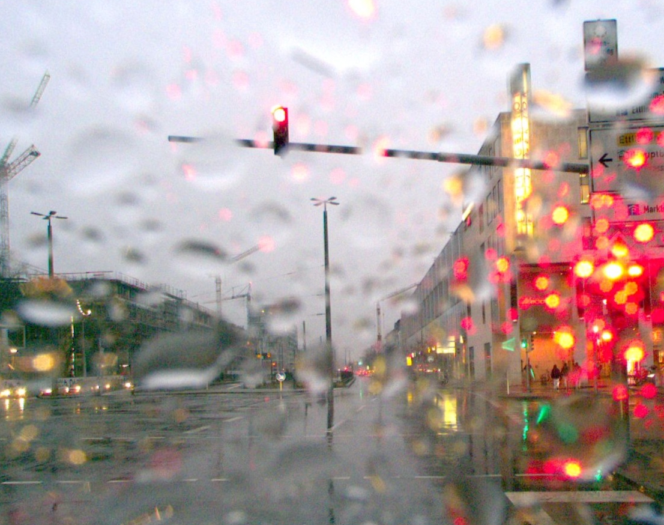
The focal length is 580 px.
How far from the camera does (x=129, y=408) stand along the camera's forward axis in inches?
1655

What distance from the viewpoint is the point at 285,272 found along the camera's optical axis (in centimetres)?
4019

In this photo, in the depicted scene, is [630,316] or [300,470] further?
[630,316]

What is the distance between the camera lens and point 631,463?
7959 mm

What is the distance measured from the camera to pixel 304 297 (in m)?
40.1

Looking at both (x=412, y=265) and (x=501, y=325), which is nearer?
(x=501, y=325)

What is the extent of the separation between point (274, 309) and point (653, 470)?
1323 inches

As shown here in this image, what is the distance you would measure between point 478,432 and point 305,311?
950 inches

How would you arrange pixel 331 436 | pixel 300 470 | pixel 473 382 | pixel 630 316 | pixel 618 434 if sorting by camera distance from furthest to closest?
pixel 473 382 → pixel 630 316 → pixel 331 436 → pixel 618 434 → pixel 300 470

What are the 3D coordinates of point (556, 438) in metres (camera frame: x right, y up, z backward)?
(4.52, -3.45, -10.96)

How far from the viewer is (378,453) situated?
9.70 m

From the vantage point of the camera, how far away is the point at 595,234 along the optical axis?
10.6 meters

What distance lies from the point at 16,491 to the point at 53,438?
581cm

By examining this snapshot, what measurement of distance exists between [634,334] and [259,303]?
36.7 metres

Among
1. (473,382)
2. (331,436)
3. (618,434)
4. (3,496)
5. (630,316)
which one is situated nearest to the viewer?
(3,496)

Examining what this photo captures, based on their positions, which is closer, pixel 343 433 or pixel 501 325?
pixel 343 433

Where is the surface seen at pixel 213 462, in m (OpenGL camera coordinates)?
(-1.87, -3.15, -9.07)

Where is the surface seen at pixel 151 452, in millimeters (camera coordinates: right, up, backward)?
(-3201, -3366, -10313)

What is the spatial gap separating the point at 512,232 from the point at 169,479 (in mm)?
7420

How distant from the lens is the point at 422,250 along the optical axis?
5629 centimetres

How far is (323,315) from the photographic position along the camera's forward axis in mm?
40060

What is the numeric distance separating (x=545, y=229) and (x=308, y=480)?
21.4 ft

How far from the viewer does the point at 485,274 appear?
50738 millimetres
